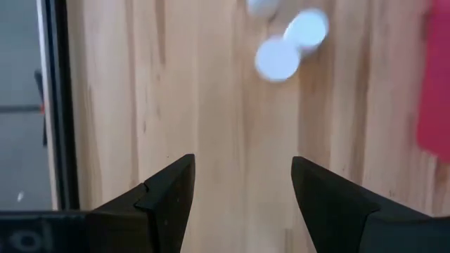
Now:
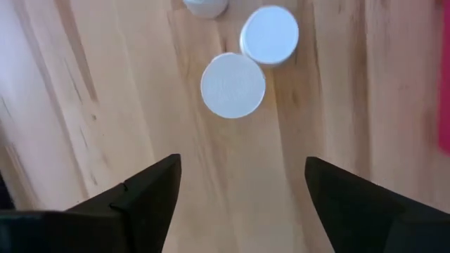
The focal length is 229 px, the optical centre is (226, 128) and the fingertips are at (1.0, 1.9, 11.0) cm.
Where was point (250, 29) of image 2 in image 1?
[293, 26]
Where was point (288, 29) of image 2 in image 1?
[319, 27]
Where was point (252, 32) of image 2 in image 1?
[295, 28]
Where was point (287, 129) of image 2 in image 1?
[304, 110]
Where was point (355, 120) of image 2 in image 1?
[355, 112]
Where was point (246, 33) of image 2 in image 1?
[290, 28]
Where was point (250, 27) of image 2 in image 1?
[293, 25]
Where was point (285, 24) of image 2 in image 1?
[319, 23]
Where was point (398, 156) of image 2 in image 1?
[386, 148]
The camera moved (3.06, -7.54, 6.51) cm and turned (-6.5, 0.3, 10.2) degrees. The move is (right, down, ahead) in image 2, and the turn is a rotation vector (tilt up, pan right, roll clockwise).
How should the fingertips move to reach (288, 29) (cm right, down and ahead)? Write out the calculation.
In image 1: (319, 27)
Lens distortion: small
With the camera's turn undone = (319, 27) rotated by (6.5, -0.3, -10.2) degrees = (301, -22)
Disparity in y = -22 - 29 = -51 px
Pixels from centre = -22 - 128 = -150 px
Depth = (focal length * move down - pixels from centre * move ahead) / disparity = (229 * (-7.54) - (-150) * 6.51) / (-51) = (-1726.66 - (-976.5)) / (-51) = -750.16 / (-51) = 14.7 cm
Right of the camera = (x - centre x) * depth / focal length = (288 - 226) * 14.7 / 229 = 4.0 cm
Down from the camera = (y - centre y) * depth / focal length = (29 - 128) * 14.7 / 229 = -6.4 cm
Offset = (right, down, depth) - fingertips = (4.0, -6.4, 14.7) - (1.0, 1.9, 11.0) = (3.0, -8.3, 3.7) cm
Would closing now pinch that exact spot? no
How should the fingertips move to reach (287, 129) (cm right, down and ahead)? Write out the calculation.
In image 1: (304, 110)
Lens distortion: small
With the camera's turn undone = (304, 110) rotated by (6.5, -0.3, -10.2) degrees = (297, 70)
Disparity in y = 70 - 129 = -59 px
Pixels from centre = 70 - 128 = -58 px
Depth = (focal length * move down - pixels from centre * move ahead) / disparity = (229 * (-7.54) - (-58) * 6.51) / (-59) = (-1726.66 - (-377.58)) / (-59) = -1349.08 / (-59) = 22.9 cm
Right of the camera = (x - centre x) * depth / focal length = (287 - 226) * 22.9 / 229 = 6.1 cm
Down from the camera = (y - centre y) * depth / focal length = (129 - 128) * 22.9 / 229 = 0.1 cm
Offset = (right, down, depth) - fingertips = (6.1, 0.1, 22.9) - (1.0, 1.9, 11.0) = (5.1, -1.8, 11.9) cm
Would closing now pinch that exact spot? no
